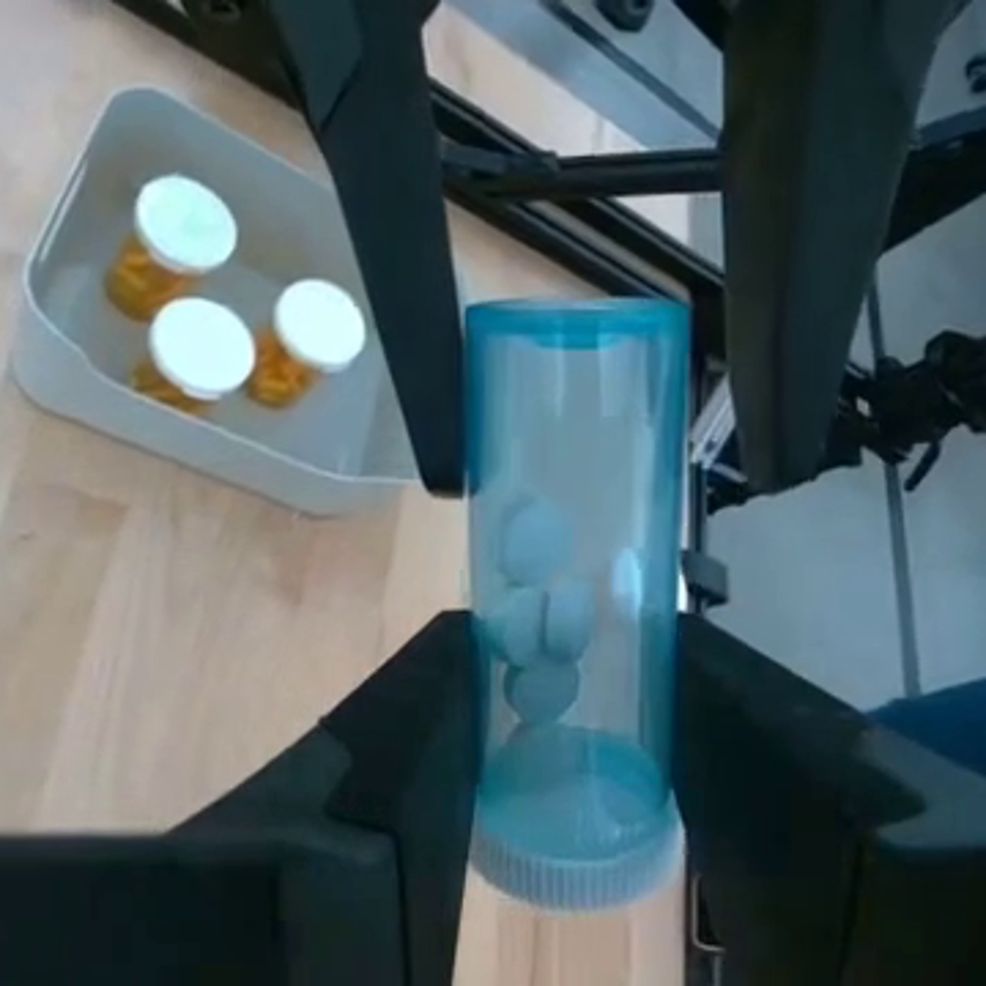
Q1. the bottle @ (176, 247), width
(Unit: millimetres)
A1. approximately 38 mm

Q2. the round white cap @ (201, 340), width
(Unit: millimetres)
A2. approximately 45 mm

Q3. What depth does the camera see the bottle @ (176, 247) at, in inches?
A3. approximately 15.3 in

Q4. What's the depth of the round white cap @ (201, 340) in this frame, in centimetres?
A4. approximately 38.3 cm

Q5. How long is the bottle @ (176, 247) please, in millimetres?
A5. approximately 69 mm

